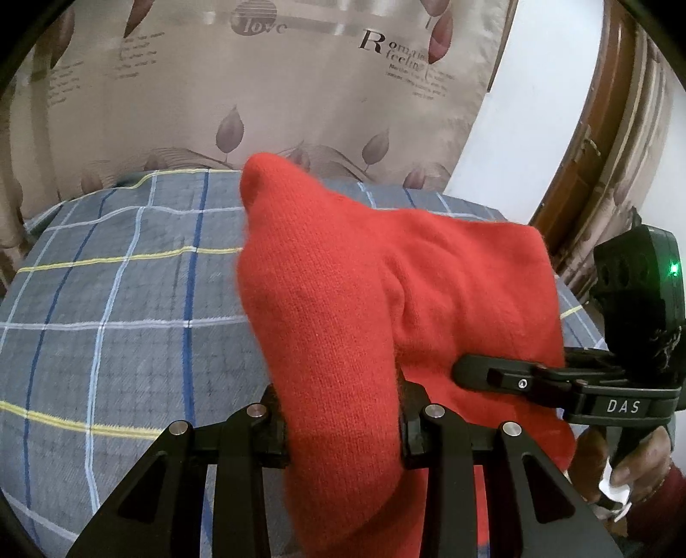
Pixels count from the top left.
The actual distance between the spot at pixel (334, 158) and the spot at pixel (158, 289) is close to 0.406 m.
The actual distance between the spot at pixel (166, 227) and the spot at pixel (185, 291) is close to 0.135 m.
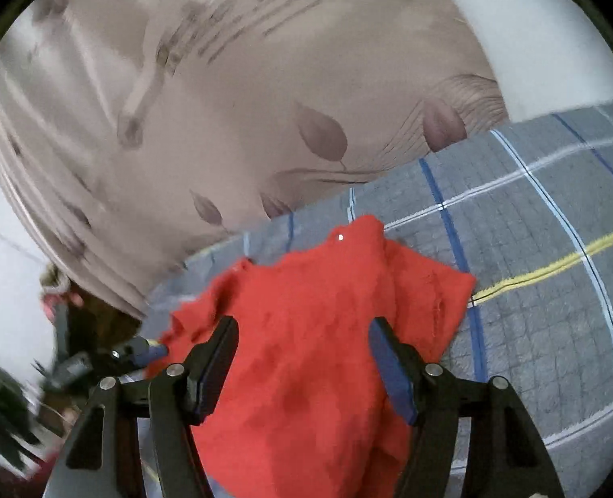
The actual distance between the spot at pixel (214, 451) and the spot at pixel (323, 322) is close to 0.167 m.
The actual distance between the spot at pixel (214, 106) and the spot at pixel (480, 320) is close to 0.356 m.
